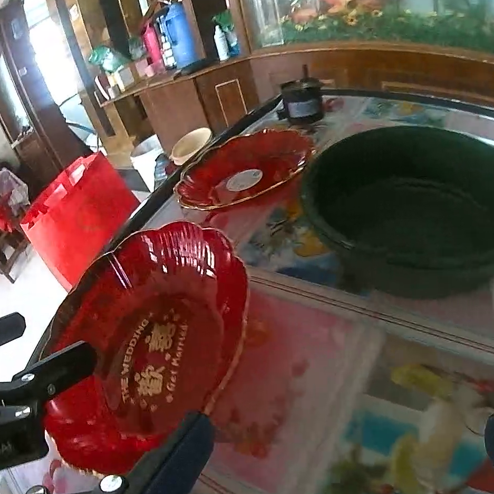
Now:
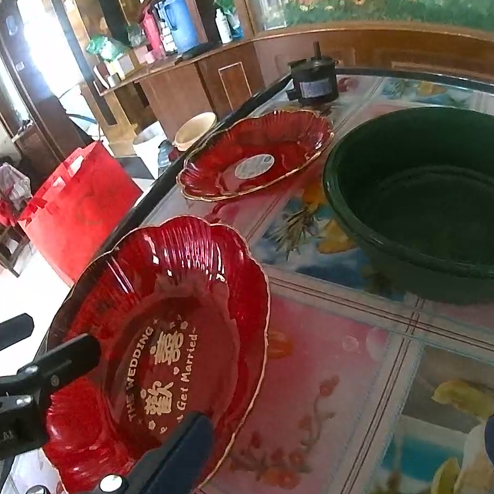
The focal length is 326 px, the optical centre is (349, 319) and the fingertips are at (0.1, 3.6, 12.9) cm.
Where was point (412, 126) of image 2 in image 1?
[385, 143]
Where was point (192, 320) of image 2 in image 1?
[183, 312]
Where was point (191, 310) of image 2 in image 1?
[182, 303]
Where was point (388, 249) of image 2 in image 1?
[357, 250]
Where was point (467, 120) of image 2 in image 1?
[435, 137]
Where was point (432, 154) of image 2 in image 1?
[403, 169]
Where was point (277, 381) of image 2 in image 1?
[255, 364]
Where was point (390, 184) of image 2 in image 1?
[363, 194]
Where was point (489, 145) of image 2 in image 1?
[454, 159]
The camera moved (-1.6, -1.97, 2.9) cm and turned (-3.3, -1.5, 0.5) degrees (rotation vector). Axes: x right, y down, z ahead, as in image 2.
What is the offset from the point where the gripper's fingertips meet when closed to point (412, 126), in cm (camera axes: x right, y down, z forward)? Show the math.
In image 1: (385, 143)
Lens distortion: too large to triangulate
Depth ≈ 25.0 cm
Right of the camera ≈ 5.6 cm
Down from the camera ≈ -17.2 cm
From the fingertips = (right, down, depth) - fingertips = (5.6, -17.2, 25.0) - (0.1, 3.6, 12.9) = (5.5, -20.8, 12.1) cm
Between the fingers? no
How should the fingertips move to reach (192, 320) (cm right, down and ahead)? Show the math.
In image 1: (183, 312)
Lens distortion: large, but it mostly cancels out here
Corrected for the turn = (183, 312) rotated by (3.3, 1.5, -0.5) degrees = (193, 295)
Shift in y = 295 - 320 = -25 px
Pixels from centre = 295 - 319 = -24 px
Depth = (focal length × move down - pixels from centre × move ahead) / shift = (326 × (-1.97) - (-24) × 2.9) / (-25) = (-642.22 - (-69.6)) / (-25) = -572.62 / (-25) = 22.9 cm
Right of the camera ≈ -12.1 cm
Down from the camera ≈ 0.1 cm
From the fingertips = (right, down, depth) - fingertips = (-12.1, 0.1, 22.9) - (0.1, 3.6, 12.9) = (-12.2, -3.5, 10.0) cm
Between the fingers? no
